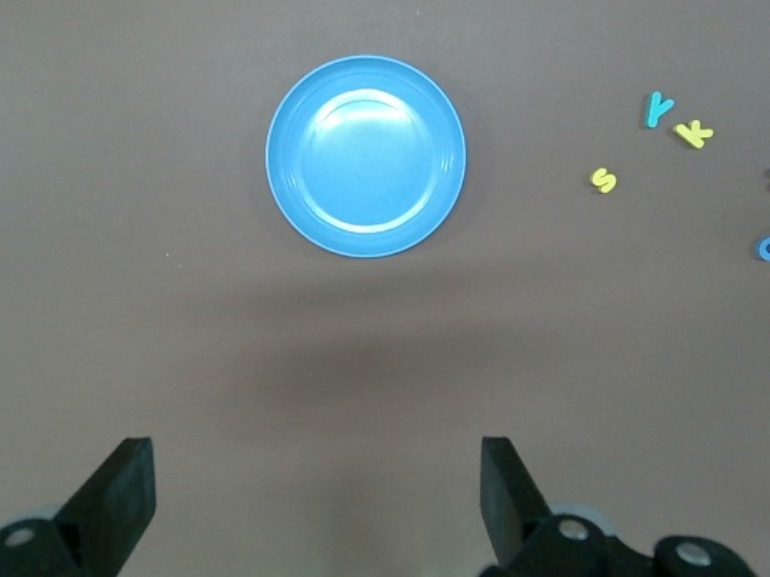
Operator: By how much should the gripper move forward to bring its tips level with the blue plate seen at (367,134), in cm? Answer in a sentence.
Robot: Along the tool axis, the blue plate seen at (367,134) sits beyond the tool tip by 40.8 centimetres.
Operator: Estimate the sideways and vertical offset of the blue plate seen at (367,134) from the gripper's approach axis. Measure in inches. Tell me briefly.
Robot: The gripper should go 0.9 inches right and 5.3 inches up.
